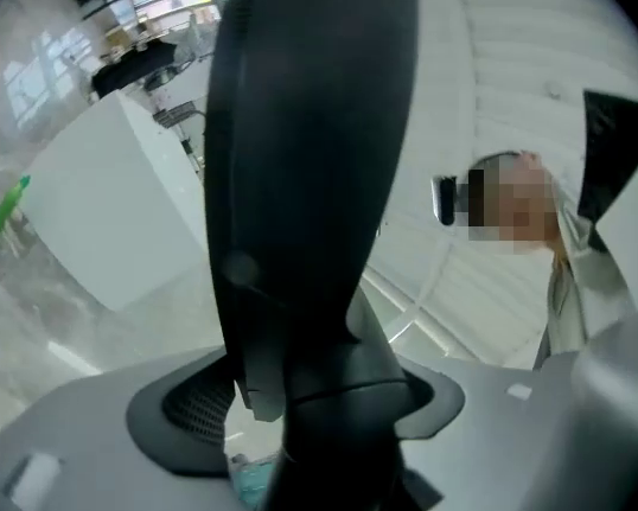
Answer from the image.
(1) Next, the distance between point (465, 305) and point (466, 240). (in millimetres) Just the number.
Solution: 1030
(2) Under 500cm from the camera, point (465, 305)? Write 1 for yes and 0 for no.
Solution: 1
